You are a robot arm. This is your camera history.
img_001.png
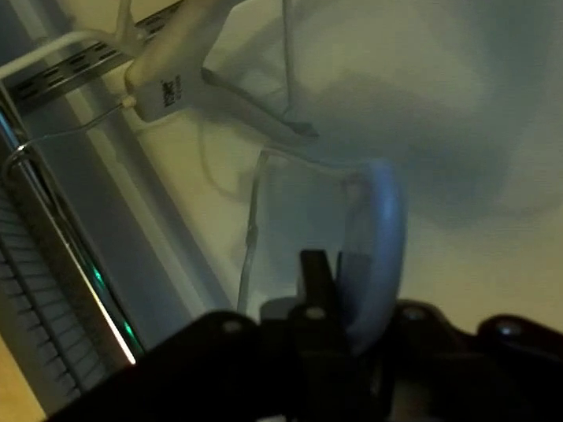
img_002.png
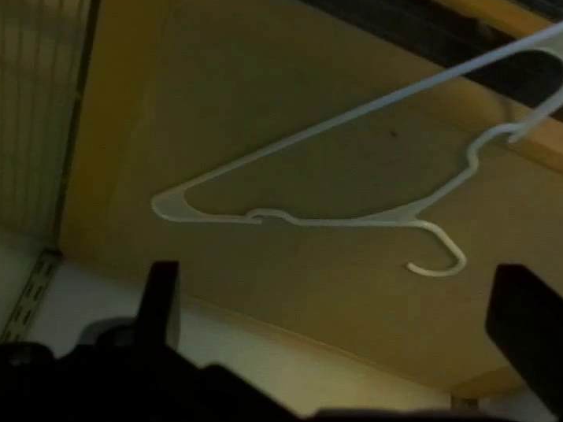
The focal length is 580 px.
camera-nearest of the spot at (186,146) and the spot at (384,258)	The spot at (186,146)
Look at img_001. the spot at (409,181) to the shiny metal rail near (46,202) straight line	44.2 cm
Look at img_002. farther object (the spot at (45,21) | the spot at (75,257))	The spot at (75,257)
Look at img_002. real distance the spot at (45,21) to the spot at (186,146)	14.3 cm
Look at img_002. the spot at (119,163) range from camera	51.5 cm
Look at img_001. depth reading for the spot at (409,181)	69.8 cm
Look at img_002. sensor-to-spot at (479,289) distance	58.3 cm
